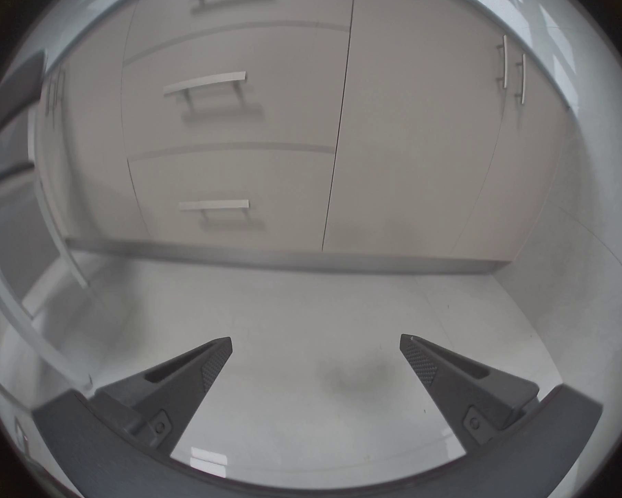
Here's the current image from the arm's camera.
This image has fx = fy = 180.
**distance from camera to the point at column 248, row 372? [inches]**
About 10.9 in.

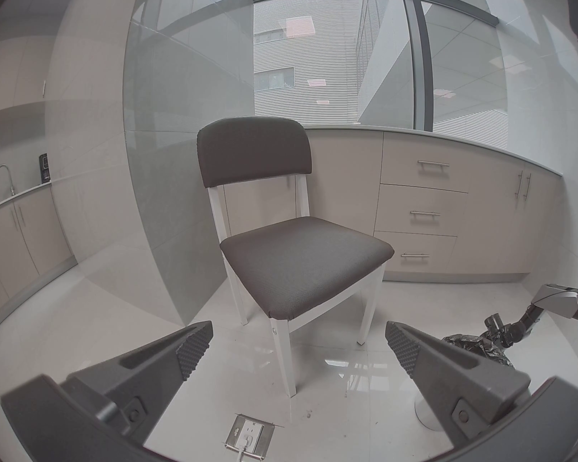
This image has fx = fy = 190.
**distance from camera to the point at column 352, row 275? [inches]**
About 14.6 in.

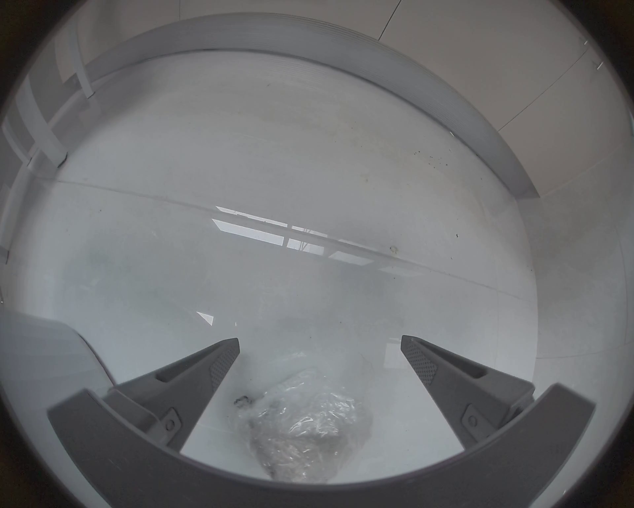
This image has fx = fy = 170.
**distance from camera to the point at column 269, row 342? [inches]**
About 4.6 in.

